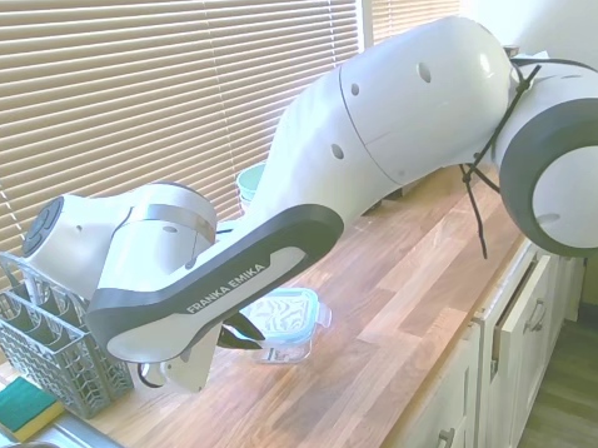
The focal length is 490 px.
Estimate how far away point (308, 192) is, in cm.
37.1
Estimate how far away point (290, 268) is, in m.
0.400
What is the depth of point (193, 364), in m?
0.606
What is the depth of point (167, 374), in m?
0.571
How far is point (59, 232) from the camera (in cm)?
46.1
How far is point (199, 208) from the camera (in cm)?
49.8
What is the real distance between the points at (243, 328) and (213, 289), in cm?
32.6
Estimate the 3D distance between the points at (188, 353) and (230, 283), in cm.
25.9
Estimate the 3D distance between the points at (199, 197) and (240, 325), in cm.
26.0
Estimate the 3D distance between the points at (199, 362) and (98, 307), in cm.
22.5
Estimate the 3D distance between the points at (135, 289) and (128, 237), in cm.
6.3
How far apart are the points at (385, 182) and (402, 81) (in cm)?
7.9
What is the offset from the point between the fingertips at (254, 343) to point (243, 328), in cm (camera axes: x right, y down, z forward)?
-0.8, -2.9, -3.3
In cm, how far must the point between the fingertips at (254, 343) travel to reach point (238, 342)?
4.9
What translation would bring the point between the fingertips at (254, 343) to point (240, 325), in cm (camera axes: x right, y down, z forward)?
-1.1, -3.4, -3.7
